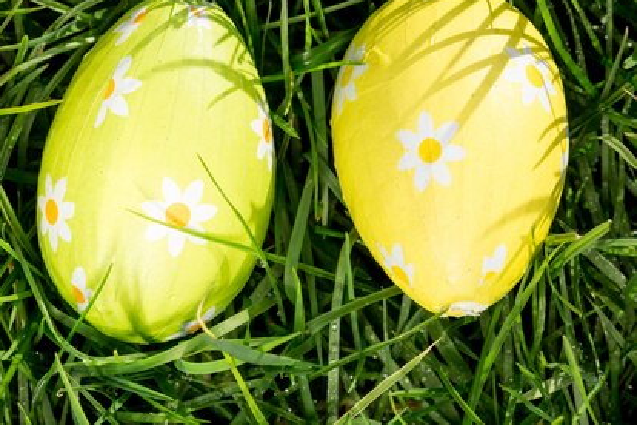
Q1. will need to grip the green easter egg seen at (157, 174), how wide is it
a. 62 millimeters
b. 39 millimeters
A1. b.

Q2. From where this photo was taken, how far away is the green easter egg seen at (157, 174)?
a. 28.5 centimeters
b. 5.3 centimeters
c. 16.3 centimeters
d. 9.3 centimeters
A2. a.

